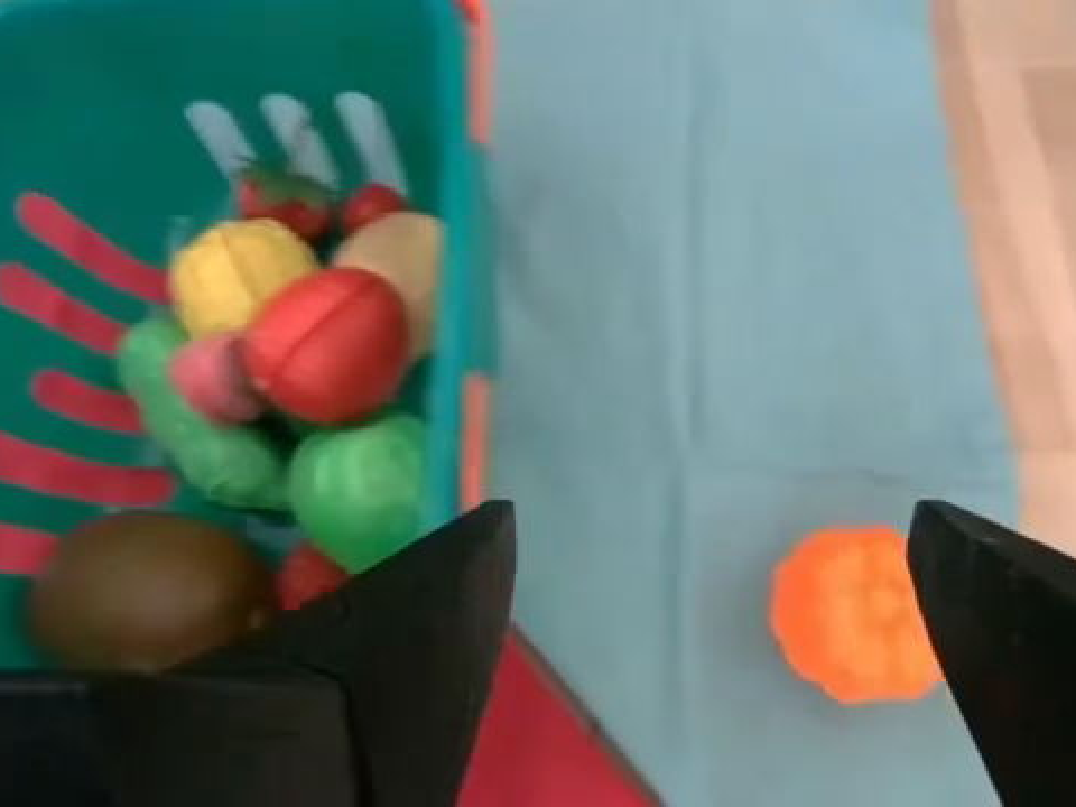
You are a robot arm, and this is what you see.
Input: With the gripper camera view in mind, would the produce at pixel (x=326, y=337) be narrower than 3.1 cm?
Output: no
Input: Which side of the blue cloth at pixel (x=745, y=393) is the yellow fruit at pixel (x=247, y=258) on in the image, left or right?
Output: left
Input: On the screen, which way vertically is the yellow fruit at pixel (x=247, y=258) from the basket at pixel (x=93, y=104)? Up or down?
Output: down
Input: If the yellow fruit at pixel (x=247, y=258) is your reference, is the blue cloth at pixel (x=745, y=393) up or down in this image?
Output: down
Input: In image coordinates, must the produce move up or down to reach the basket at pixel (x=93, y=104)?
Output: up
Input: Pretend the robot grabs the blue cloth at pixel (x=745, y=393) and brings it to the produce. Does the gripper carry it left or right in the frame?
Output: left
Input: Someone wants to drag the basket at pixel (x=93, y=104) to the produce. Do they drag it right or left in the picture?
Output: right
